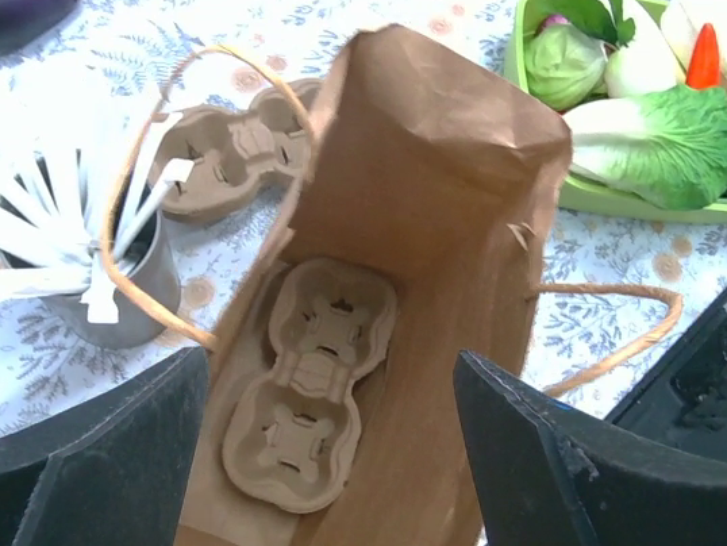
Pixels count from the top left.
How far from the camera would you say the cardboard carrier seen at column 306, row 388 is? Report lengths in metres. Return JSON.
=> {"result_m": 0.463}
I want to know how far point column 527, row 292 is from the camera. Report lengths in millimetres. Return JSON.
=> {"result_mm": 240}
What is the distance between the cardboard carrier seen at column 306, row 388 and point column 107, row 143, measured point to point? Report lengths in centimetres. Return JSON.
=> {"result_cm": 25.2}
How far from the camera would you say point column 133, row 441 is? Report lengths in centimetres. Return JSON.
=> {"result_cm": 9.4}
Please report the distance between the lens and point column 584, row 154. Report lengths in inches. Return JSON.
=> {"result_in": 21.0}
